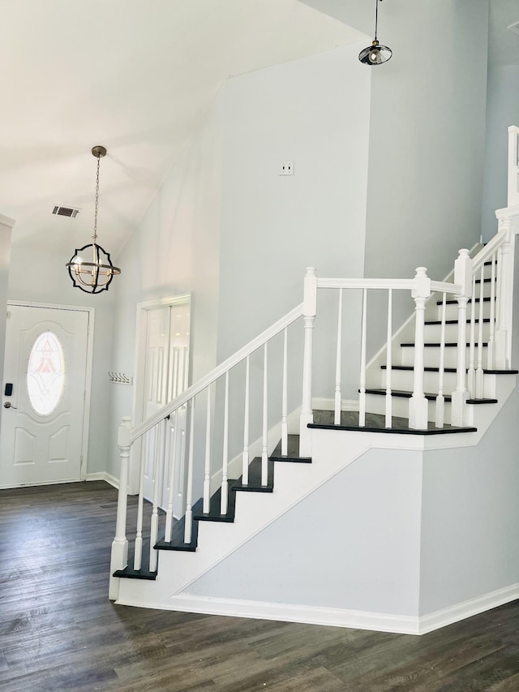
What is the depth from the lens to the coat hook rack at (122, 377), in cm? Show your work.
Opposite edges: (108, 376), (133, 381)
True size across the line of sight ~ 28.0 cm
Size in pixels = sqrt((133 - 108)**2 + (381 - 376)**2) = 25 px
Focal length ~ 510 px
Depth = focal length * true size / size in pixels = 510 * 28.0 / 25 = 571.2 cm
